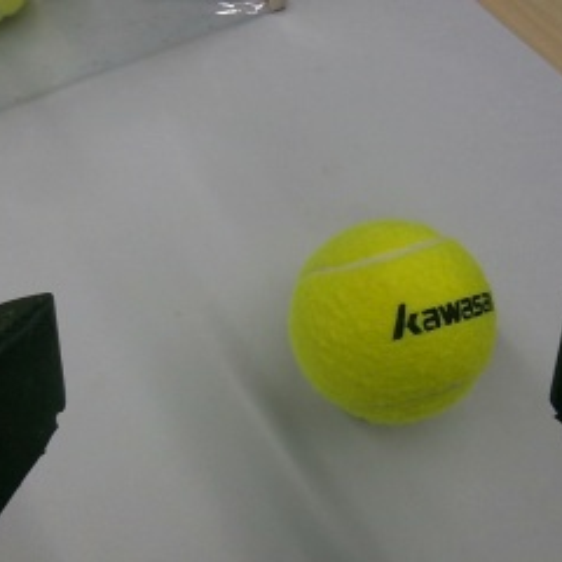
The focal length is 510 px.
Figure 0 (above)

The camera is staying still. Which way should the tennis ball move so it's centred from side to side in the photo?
left
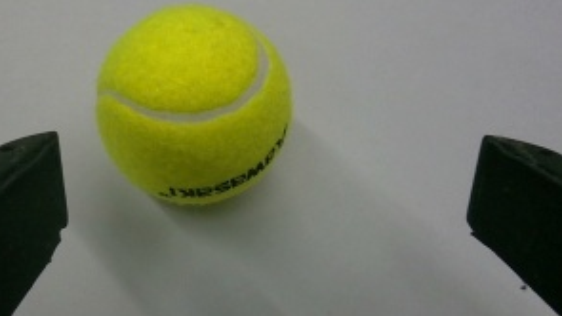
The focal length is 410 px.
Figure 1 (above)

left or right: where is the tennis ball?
left
